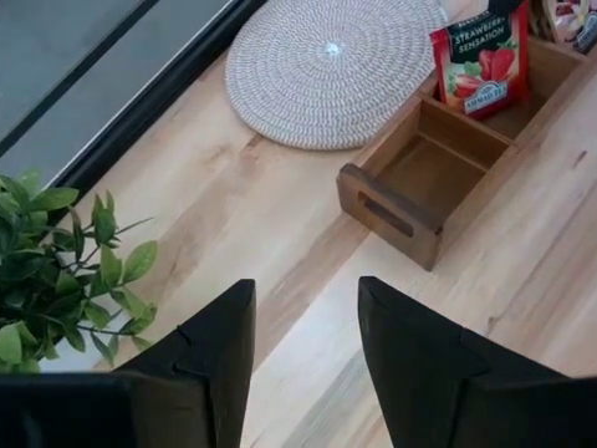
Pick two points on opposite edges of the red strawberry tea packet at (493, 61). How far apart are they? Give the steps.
True span: about 6.4 cm
Edges: (438, 77), (526, 52)
Span in the image = sqrt((526 - 438)^2 + (77 - 52)^2) = 91 px
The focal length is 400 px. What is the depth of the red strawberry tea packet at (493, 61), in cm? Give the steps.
Distance = focal length * true span / span in the image = 400 * 6.4 / 91 = 28.1 cm
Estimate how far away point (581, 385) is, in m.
0.038
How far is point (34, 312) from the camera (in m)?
0.221
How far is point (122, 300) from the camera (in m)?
0.227
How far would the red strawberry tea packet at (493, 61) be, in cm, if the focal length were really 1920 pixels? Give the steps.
Distance = focal length * true span / span in the image = 1920 * 6.4 / 91 = 135.0 cm
